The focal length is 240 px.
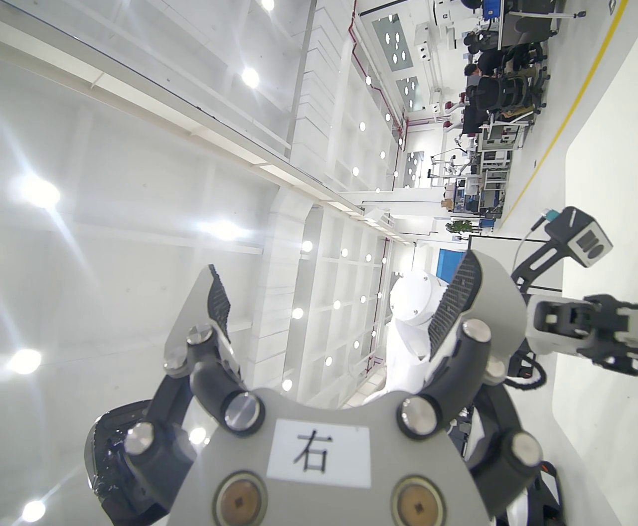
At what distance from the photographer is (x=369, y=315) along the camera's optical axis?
7.081 m

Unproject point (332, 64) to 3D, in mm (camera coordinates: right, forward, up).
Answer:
(244, 4497, 3639)

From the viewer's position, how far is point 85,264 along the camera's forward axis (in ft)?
7.772

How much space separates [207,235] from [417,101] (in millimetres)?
6943

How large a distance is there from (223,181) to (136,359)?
8.647 feet

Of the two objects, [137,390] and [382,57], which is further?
[382,57]

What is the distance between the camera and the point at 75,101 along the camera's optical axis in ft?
6.991

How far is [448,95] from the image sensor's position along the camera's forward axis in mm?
6082

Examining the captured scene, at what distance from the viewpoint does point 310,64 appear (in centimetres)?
420.8

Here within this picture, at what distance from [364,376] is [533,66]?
7776 millimetres

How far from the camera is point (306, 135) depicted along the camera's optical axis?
13.835 ft

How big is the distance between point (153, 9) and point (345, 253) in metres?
5.228

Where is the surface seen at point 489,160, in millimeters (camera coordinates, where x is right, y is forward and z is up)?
(3822, 5217, 2049)

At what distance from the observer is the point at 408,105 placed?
695.6cm

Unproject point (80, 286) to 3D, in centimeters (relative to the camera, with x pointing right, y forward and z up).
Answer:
(-256.1, 235.3, -38.3)

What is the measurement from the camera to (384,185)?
273.08 inches

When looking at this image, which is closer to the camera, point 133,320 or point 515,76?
point 133,320

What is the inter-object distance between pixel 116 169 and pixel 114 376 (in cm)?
243.7

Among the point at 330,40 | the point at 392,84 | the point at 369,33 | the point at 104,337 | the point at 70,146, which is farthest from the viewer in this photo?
the point at 392,84

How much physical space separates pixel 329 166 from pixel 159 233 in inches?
129.25

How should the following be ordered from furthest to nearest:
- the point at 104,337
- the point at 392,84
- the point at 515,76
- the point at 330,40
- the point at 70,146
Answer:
the point at 392,84, the point at 330,40, the point at 515,76, the point at 104,337, the point at 70,146

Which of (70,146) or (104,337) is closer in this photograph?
(70,146)

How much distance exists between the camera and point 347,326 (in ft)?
20.962
